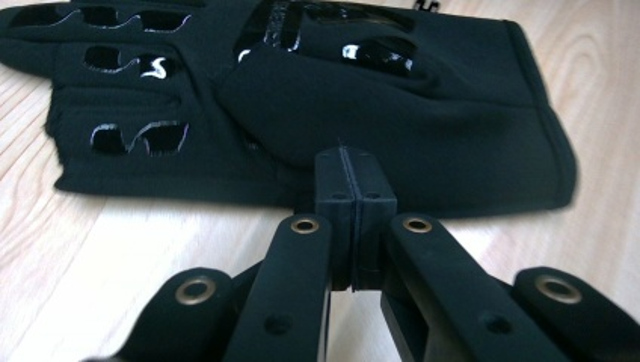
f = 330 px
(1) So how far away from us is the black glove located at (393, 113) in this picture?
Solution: 0.108 m
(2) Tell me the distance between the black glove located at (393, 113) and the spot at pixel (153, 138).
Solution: 0.079 m
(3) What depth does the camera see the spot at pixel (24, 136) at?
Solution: 0.124 m
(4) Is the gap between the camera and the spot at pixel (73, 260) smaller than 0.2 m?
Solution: yep
